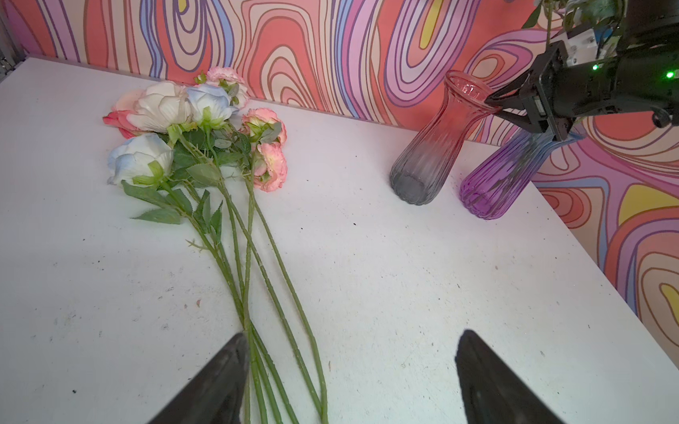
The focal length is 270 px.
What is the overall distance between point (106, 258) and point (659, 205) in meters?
0.970

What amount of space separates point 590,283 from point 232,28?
87.3 centimetres

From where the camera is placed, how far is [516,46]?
0.619 metres

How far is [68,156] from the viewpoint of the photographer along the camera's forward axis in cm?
37.6

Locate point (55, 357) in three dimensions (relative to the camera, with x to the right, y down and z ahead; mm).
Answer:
(-255, 121, 261)

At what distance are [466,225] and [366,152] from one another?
25.2cm

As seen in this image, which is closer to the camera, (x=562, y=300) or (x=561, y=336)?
(x=561, y=336)

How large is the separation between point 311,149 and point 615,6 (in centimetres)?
47.5

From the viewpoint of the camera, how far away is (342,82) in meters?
0.618

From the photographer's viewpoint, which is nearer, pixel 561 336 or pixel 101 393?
pixel 101 393

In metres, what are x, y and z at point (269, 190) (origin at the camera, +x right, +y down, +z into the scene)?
(-0.111, -0.034, 0.436)

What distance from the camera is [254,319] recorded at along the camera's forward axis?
12.78 inches

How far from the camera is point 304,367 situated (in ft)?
1.011

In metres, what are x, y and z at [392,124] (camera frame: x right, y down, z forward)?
(0.150, -0.229, 0.725)

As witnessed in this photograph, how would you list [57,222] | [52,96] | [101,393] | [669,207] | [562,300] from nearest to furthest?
[101,393] < [57,222] < [52,96] < [562,300] < [669,207]

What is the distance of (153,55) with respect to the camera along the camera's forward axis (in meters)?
0.518

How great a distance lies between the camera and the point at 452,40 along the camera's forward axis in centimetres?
58.7

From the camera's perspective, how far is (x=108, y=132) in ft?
1.367

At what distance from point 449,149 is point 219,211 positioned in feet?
1.205

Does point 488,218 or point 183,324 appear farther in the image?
point 488,218

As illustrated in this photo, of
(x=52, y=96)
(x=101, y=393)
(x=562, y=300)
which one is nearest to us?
(x=101, y=393)

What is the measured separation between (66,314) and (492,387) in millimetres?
373

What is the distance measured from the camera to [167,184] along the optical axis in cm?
37.4
